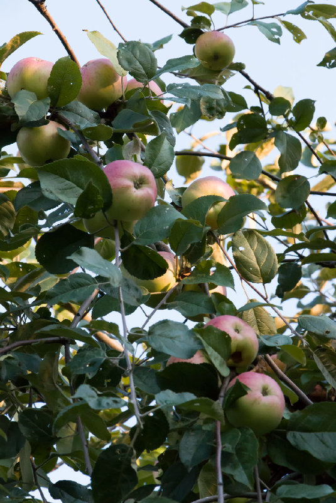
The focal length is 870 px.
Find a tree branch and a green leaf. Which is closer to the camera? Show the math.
Tree branch: pixel (287, 380), depth ≈ 109.5 cm
Green leaf: pixel (73, 180), depth ≈ 98.4 cm
Comparison: 98.4 < 109.5
Answer: green leaf
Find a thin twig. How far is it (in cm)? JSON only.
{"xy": [82, 140], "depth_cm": 111.7}
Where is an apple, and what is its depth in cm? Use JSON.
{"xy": [257, 404], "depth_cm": 94.0}
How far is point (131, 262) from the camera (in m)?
1.028
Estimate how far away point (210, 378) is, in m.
0.956
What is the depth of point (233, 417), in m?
0.948
